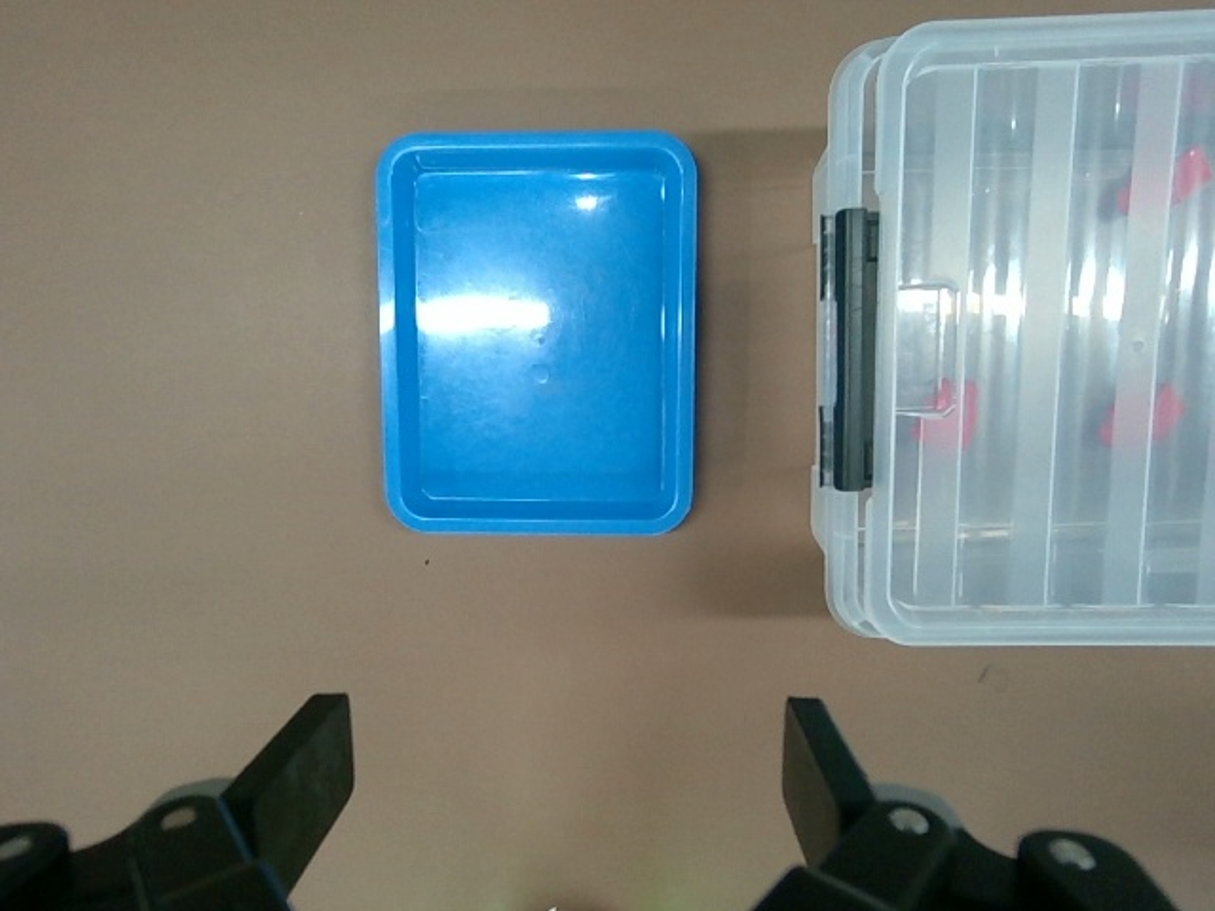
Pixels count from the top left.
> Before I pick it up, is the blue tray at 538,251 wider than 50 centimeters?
No
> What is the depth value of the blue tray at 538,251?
24.7 inches
